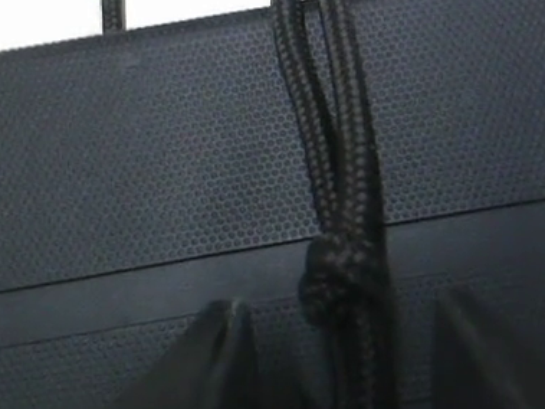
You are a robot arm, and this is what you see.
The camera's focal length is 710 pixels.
[request] how far away is the point at (420, 186) from the camera in this shot
Give it in cm. A rough figure will do.
[reply] Around 15 cm.
[request] At what distance from the camera does the point at (311, 293) appear? Give it in cm. A rough figure will do.
[reply] Around 14 cm.
[request] Depth estimate for the point at (45, 231), please. Give it in cm. A rough figure will do.
[reply] Around 16 cm.
[request] What is the depth value of the point at (393, 195)? Give it in cm. A rough figure will do.
[reply] Around 15 cm.
[request] How far is the point at (420, 186) away from the point at (26, 353)? Give it in cm. A rough figure will do.
[reply] Around 9 cm.
[request] What distance separates the point at (489, 278) from the camera? Give it in cm. A rough figure will do.
[reply] Around 14 cm.
[request] Estimate the distance between the camera and the point at (101, 295). Give it in cm. A rough figure will do.
[reply] Around 15 cm.
[request] Distance of the point at (311, 293) relative to the point at (101, 295)? Give it in cm. A rough figure will do.
[reply] Around 5 cm.
